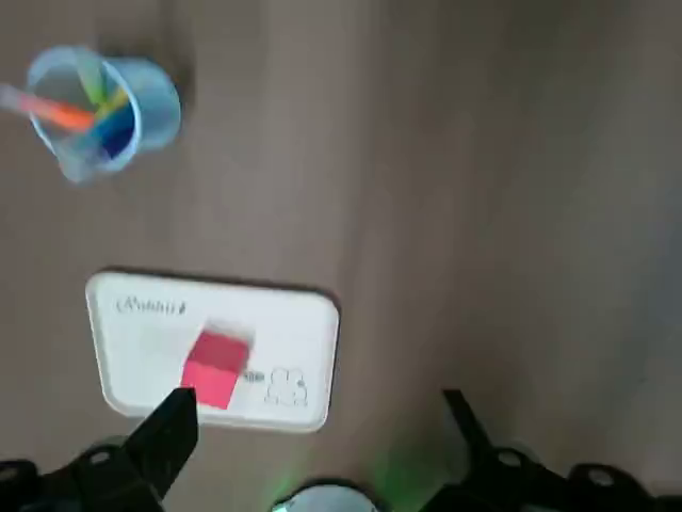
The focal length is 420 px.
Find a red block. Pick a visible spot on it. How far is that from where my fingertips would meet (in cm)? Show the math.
Where the fingertips would meet: pixel (320, 396), depth ≈ 15.6 cm
Red block: pixel (216, 360), depth ≈ 48.3 cm
Forward = object depth - fingertip depth = 48.3 - 15.6 = 32.7 cm
Right of the fingertips ≈ -13.9 cm
Down from the fingertips ≈ 6.4 cm
Straight-line distance = √(forward² + right² + down²) = √(32.7² + (-13.9)² + 6.4²) = 36.1 cm
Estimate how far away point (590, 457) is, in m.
0.606
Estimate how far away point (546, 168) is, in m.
0.434
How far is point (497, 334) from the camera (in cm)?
52.0
